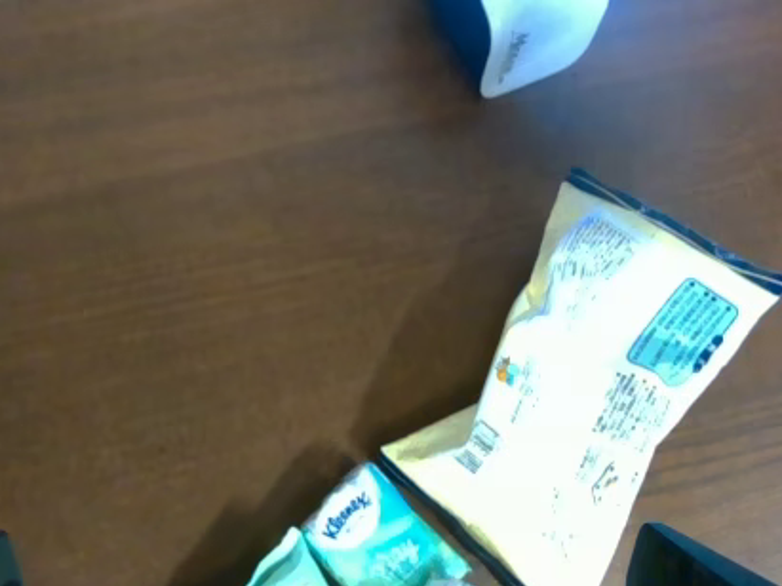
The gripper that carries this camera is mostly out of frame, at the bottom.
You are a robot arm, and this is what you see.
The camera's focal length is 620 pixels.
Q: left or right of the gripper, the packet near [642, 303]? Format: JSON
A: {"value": "right"}
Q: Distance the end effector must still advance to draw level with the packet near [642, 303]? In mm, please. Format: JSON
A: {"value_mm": 239}
